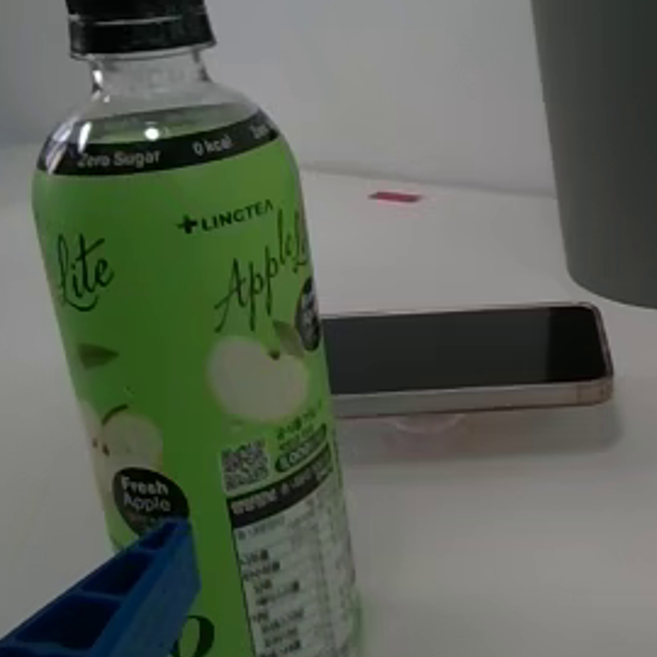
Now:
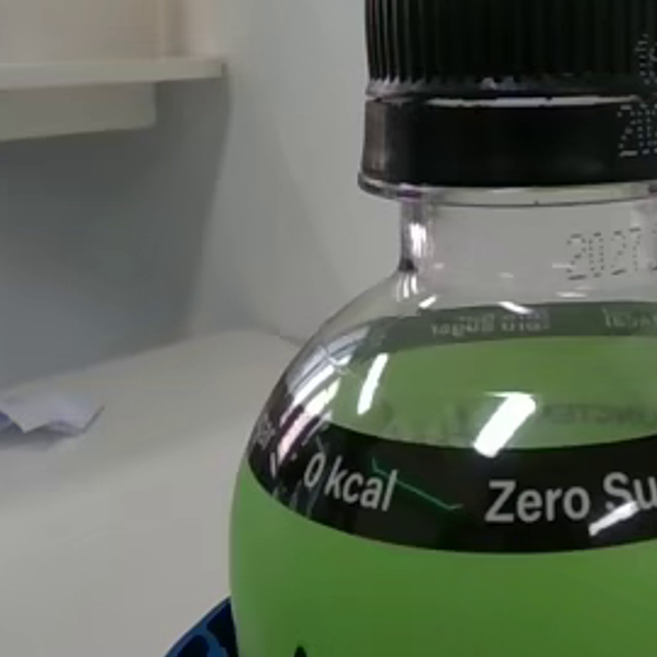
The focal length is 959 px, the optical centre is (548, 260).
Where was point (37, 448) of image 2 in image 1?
out of view
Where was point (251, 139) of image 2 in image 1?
out of view
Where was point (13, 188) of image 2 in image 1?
out of view
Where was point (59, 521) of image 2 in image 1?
out of view
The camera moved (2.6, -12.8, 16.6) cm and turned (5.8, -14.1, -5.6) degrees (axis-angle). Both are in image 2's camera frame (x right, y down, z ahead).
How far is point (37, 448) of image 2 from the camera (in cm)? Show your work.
Match in image 1: out of view, so can't triangulate
Estimated depth ≈ 69.0 cm
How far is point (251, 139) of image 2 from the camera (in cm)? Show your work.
Match in image 1: out of view, so can't triangulate
Estimated depth ≈ 85.6 cm
